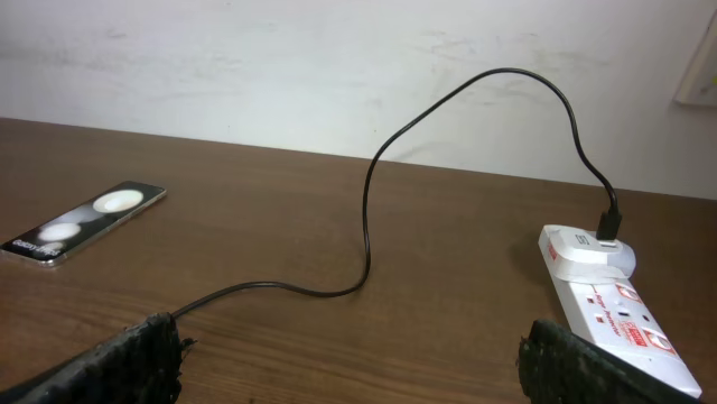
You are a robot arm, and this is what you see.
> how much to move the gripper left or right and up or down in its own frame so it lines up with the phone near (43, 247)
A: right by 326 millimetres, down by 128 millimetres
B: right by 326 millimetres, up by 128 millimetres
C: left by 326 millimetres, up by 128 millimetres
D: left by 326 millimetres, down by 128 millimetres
D
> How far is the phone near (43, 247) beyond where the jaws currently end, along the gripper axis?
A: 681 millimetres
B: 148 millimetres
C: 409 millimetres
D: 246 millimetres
D
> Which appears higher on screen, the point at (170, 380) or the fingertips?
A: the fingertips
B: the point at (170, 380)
A
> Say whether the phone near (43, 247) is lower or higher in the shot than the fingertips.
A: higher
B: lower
A
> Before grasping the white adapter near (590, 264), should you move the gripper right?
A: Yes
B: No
A
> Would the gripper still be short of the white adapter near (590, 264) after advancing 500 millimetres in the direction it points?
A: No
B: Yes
A
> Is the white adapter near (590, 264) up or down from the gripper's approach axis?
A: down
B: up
A
